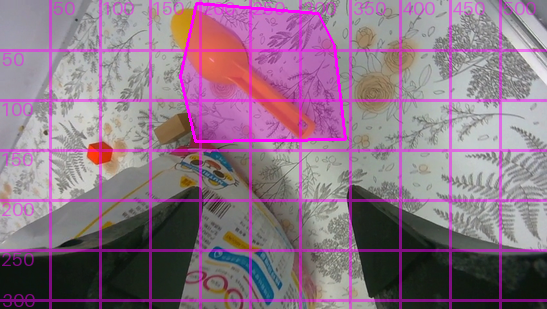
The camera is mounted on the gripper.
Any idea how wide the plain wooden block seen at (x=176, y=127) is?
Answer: approx. 28 mm
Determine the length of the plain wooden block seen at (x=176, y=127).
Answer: approx. 55 mm
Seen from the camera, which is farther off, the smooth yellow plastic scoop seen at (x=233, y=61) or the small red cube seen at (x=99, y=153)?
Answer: the small red cube
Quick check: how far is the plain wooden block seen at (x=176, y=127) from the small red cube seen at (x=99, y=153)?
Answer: approx. 166 mm
